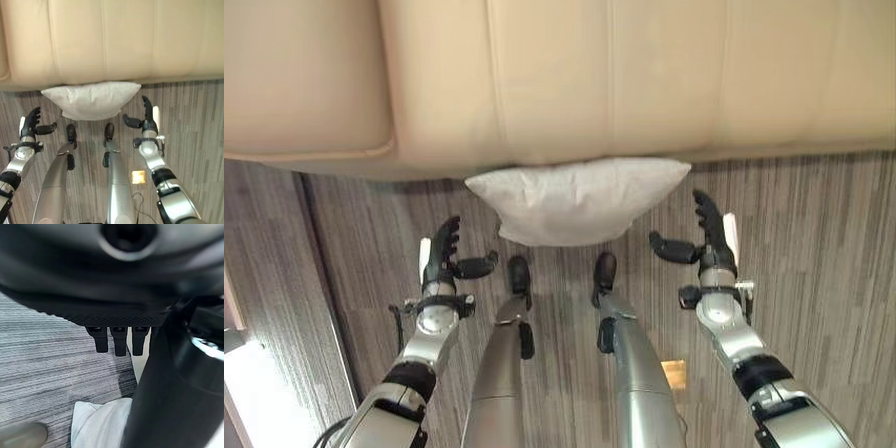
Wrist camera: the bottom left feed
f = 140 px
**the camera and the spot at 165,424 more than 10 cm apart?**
no

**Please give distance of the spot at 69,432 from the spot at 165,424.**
The direct distance between the spot at 69,432 and the spot at 165,424 works out to 40.1 cm.

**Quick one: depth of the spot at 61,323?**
The camera is separated from the spot at 61,323 by 47.1 cm.

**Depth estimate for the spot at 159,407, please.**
From the viewpoint of this photo, the spot at 159,407 is 5.9 cm away.

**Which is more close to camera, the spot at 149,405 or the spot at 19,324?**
Depth-wise, of the spot at 149,405 and the spot at 19,324, the nearer is the spot at 149,405.

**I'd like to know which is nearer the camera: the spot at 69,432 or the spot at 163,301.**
Of the spot at 69,432 and the spot at 163,301, the lower depth value goes to the spot at 163,301.

